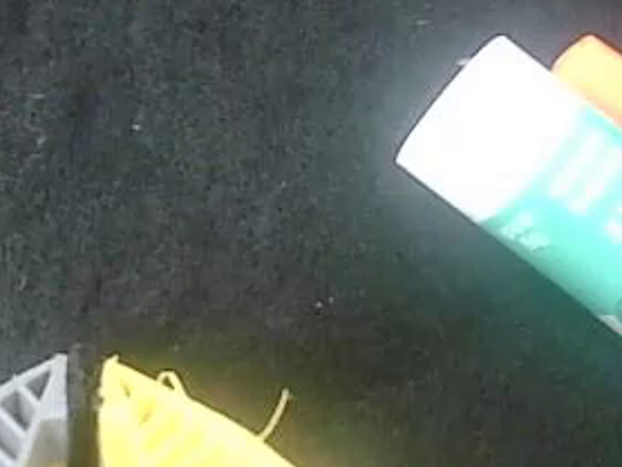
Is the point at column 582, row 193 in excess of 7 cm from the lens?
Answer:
yes
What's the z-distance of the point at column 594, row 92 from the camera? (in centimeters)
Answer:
13.7 cm
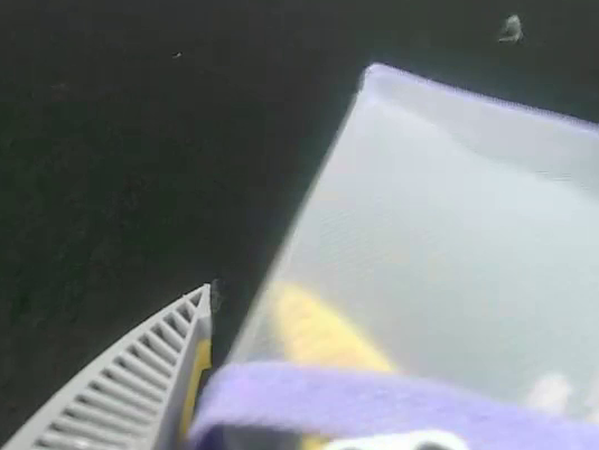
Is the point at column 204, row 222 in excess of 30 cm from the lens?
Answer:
no
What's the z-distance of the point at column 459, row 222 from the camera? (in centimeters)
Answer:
21.8 cm
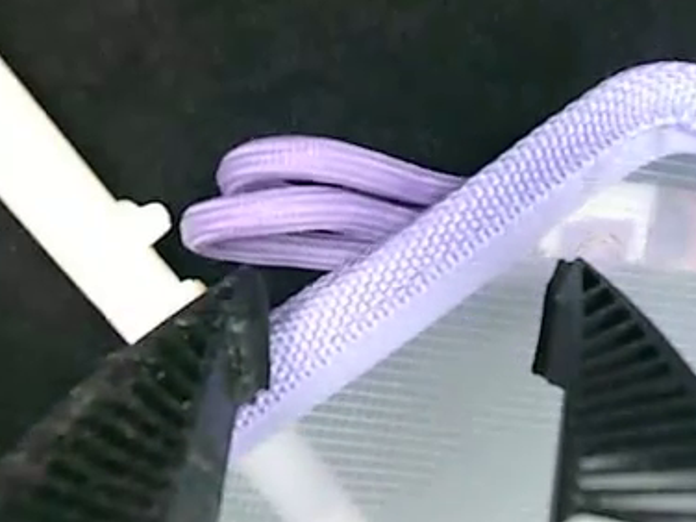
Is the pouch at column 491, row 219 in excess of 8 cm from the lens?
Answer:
yes
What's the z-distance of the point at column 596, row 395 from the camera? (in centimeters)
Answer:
10.1 cm
